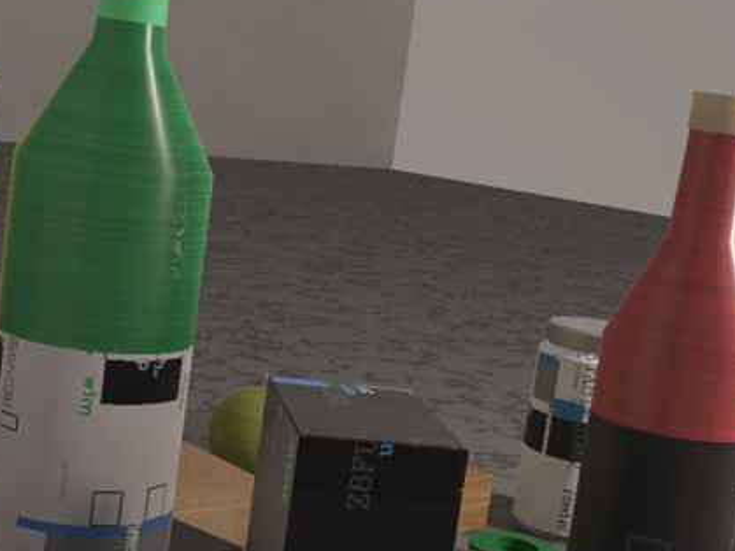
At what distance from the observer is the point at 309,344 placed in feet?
5.18

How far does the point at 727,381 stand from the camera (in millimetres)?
617

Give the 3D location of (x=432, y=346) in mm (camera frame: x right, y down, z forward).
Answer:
(77, 85, 1681)

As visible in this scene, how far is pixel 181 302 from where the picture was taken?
0.63 metres

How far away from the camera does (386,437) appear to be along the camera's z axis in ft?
1.64

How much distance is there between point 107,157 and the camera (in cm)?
59.7

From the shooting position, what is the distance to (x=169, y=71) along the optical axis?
2.060 feet

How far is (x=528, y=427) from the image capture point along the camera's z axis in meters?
0.98

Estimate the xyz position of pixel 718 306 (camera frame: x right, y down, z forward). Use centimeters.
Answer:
(15.5, 1.4, 62.2)

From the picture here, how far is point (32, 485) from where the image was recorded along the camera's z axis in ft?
2.01

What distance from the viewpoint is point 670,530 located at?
62.3 centimetres
